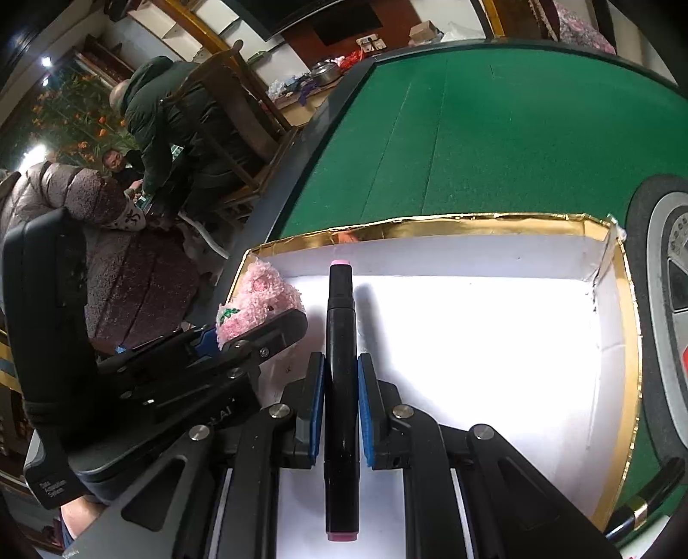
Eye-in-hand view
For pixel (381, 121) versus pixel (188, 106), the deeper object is pixel (188, 106).
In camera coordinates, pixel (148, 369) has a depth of 11.4 centimeters.
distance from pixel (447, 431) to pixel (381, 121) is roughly 29.1 centimeters
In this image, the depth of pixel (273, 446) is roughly 6.3 centimeters.
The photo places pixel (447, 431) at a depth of 6.9 centimeters.
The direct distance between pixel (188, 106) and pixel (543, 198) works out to 90.7 centimeters.
